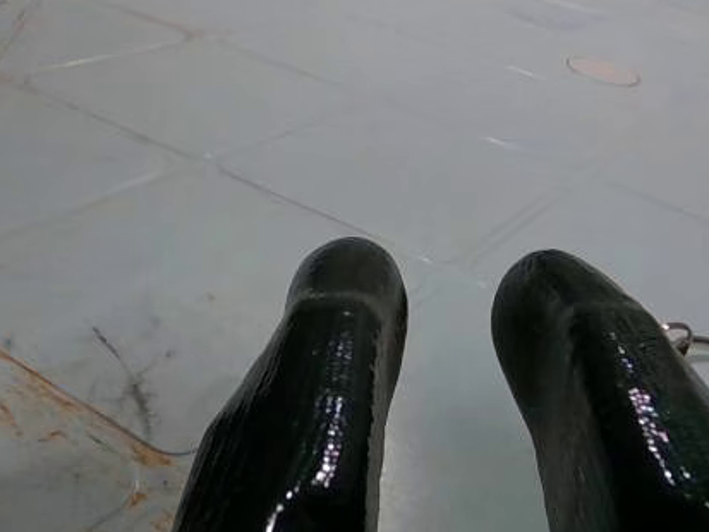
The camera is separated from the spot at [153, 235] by 22.8 centimeters.
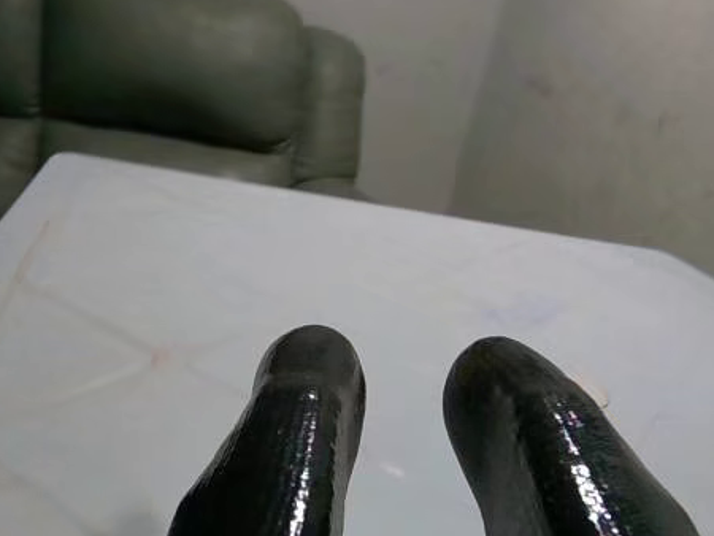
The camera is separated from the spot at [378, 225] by 78.5 centimeters.
